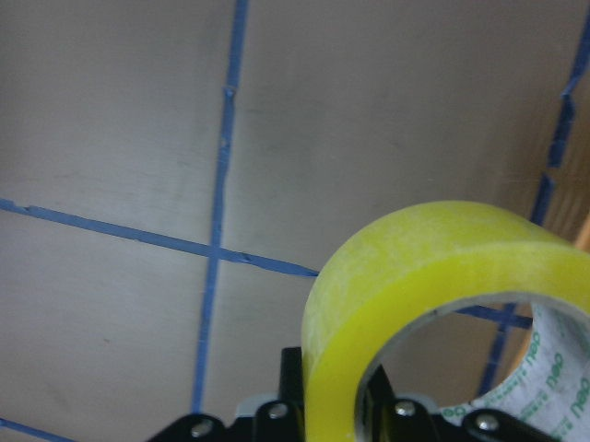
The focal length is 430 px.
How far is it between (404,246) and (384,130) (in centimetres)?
20.2

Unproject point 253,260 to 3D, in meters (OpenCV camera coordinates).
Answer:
(-0.039, 0.035, 0.352)

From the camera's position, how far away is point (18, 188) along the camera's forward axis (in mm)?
376

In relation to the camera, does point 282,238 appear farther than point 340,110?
Yes

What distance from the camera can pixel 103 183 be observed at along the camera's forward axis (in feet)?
1.182

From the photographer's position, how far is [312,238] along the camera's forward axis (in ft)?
1.114

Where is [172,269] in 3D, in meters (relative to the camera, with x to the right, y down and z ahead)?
(-0.110, 0.044, 0.367)

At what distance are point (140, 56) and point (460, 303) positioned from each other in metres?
0.311

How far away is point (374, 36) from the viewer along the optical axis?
0.299 meters

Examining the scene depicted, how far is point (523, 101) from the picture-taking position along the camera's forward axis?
11.49 inches

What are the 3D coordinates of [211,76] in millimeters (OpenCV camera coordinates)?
(-68, -108, 325)

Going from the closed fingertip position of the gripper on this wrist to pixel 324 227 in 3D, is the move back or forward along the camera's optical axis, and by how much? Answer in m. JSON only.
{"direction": "forward", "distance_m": 0.176}

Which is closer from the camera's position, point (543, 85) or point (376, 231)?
point (376, 231)

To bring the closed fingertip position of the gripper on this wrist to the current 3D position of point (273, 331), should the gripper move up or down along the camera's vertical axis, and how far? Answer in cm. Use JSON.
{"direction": "down", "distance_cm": 3.7}

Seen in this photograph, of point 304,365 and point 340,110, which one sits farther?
point 340,110

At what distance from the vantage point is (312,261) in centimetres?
34.3

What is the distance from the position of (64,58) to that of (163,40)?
0.286ft

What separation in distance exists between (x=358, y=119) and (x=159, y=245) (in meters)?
0.196

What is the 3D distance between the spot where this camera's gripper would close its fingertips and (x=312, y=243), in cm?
18.5

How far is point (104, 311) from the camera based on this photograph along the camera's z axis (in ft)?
1.276

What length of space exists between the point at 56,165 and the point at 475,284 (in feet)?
1.192

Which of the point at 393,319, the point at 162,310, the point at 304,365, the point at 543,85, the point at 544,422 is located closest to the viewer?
the point at 393,319

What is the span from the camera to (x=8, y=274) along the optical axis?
39.9cm

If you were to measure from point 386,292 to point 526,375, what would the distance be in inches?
4.53

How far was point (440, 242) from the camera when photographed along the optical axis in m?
0.120

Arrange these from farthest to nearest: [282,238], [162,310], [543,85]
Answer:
[162,310] → [282,238] → [543,85]

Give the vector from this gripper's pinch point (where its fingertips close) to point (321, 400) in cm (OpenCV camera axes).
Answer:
(-0.5, -0.7, -3.4)
